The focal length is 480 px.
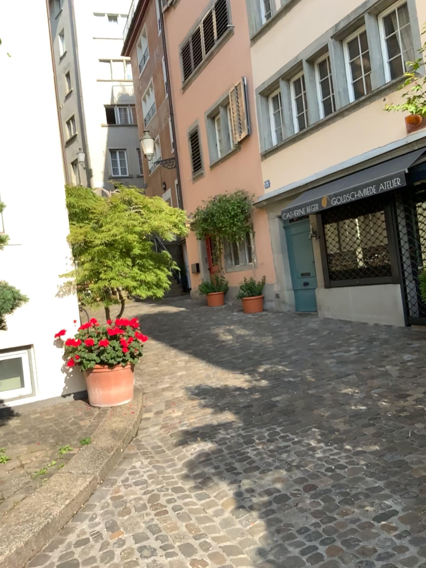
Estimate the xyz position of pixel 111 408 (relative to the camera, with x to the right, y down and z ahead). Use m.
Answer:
(-1.03, 1.26, 4.78)

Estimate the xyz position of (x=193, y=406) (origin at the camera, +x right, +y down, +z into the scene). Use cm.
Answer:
(-20, 121, 465)

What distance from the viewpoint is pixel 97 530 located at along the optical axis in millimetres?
2625

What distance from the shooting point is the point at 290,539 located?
2.39 metres

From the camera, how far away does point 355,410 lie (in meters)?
4.03

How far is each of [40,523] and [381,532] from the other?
1.78 m

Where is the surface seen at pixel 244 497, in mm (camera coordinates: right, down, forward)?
(180, 1279, 2840)

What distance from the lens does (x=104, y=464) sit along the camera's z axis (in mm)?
3436

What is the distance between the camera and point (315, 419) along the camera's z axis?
395cm

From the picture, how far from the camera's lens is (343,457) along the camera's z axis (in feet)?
10.5

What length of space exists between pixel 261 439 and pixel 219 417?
673mm

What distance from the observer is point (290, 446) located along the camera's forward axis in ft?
11.4

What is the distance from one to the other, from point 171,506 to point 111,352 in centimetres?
212

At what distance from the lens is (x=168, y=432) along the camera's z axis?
401cm

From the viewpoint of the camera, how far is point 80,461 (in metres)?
3.42
